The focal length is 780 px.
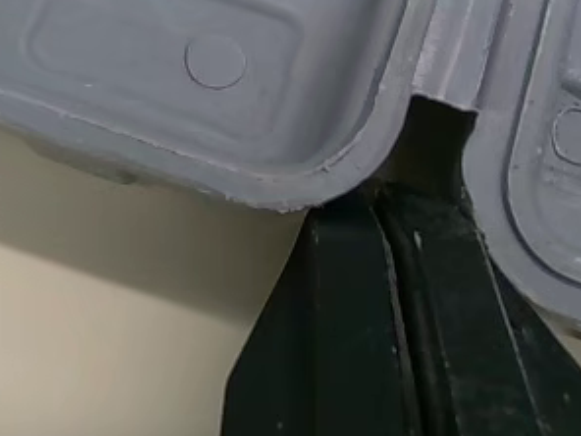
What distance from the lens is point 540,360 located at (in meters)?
0.065

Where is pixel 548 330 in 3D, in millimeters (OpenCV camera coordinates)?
(22, 10, 68)

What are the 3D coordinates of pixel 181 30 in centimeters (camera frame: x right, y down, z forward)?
(-1.4, -2.4, 10.0)

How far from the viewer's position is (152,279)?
0.331 feet

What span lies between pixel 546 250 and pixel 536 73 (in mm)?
20

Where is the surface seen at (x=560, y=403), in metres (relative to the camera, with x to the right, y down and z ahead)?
(0.021, 0.014, 0.062)

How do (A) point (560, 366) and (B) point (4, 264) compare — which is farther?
(B) point (4, 264)

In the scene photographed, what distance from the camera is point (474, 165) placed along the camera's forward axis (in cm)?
8.2

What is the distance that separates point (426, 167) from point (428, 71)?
0.012 m

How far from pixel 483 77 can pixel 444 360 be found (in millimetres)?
36

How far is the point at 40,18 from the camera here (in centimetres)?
9.8

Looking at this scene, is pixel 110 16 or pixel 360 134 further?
pixel 110 16

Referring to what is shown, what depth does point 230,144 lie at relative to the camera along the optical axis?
3.75 inches

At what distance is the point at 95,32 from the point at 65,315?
0.036 meters

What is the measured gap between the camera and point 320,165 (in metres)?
0.077

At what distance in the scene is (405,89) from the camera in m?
0.083

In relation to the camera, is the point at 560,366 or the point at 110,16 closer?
the point at 560,366

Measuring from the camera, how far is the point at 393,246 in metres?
0.075

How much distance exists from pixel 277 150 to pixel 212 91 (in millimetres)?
12

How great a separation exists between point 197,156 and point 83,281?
0.030 m

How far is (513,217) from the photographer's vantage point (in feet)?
0.266
